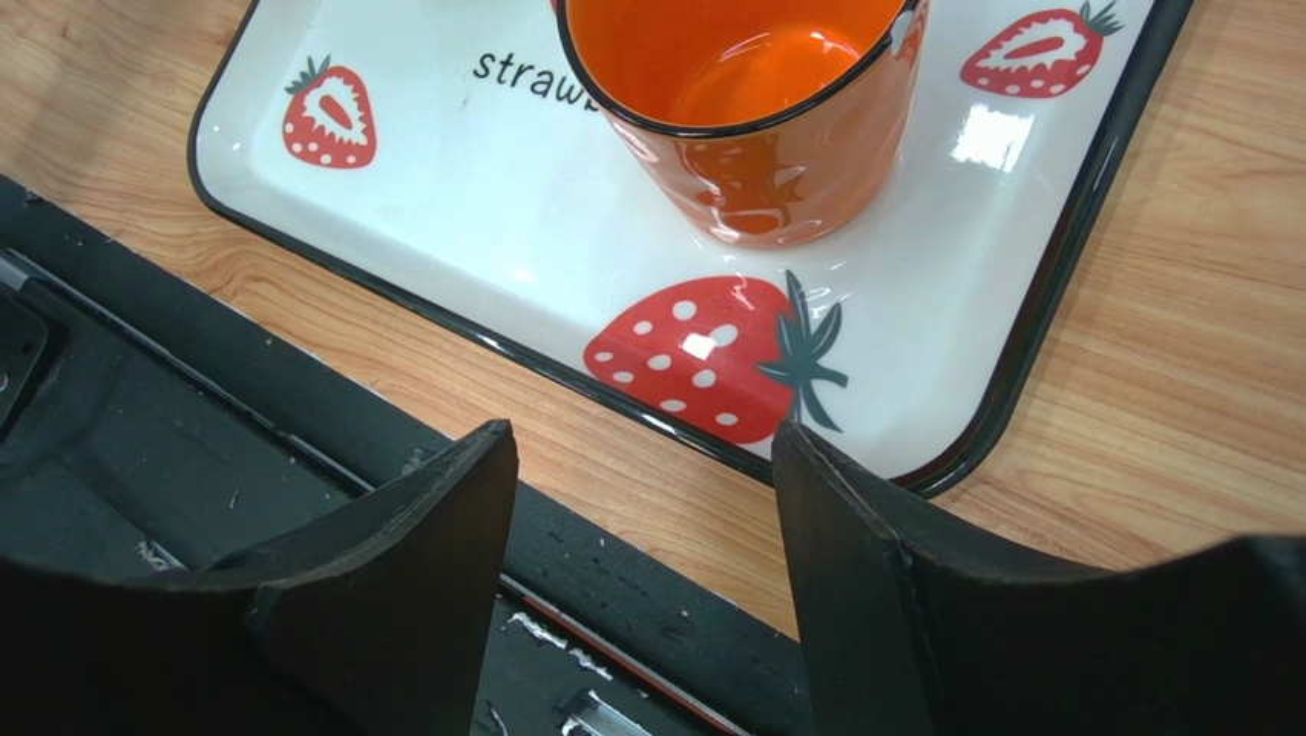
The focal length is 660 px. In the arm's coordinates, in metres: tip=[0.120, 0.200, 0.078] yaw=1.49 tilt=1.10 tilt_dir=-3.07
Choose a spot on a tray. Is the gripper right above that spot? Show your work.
Tray: at (405, 146)
Spot straight below the gripper: (701, 456)
Gap right in the picture ≈ -0.128 m
Gap up in the picture ≈ 0.134 m
Picture right, in the arm's axes = (cos(yaw), sin(yaw)) = (cos(1.49), sin(1.49)) = (0.081, 0.997)
Picture up, in the arm's axes = (-sin(yaw), cos(yaw)) = (-0.997, 0.081)
Move = gap right · picture right + gap up · picture up = -0.128 · (0.081, 0.997) + 0.134 · (-0.997, 0.081) = (-0.144, -0.117) m
New position = tip + move = (0.120, 0.200) + (-0.144, -0.117) = (-0.024, 0.083) m
Distance to move = √((-0.144)² + (-0.117)²) = 0.186 m
Lined up (within 0.02 m)? 0.186 ≥ 0.02, so no
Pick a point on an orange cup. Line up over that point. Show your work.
Orange cup: at (750, 92)
Spot straight below the gripper: (701, 456)
Gap right in the picture ≈ 0.019 m
Gap up in the picture ≈ 0.125 m
Picture right, in the arm's axes = (cos(yaw), sin(yaw)) = (cos(1.49), sin(1.49)) = (0.081, 0.997)
Picture up, in the arm's axes = (-sin(yaw), cos(yaw)) = (-0.997, 0.081)
Move = gap right · picture right + gap up · picture up = 0.019 · (0.081, 0.997) + 0.125 · (-0.997, 0.081) = (-0.123, 0.029) m
New position = tip + move = (0.120, 0.200) + (-0.123, 0.029) = (-0.003, 0.229) m
Distance to move = √((-0.123)² + 0.029²) = 0.126 m
Lined up already (within 0.02 m)? 0.126 ≥ 0.02, so no
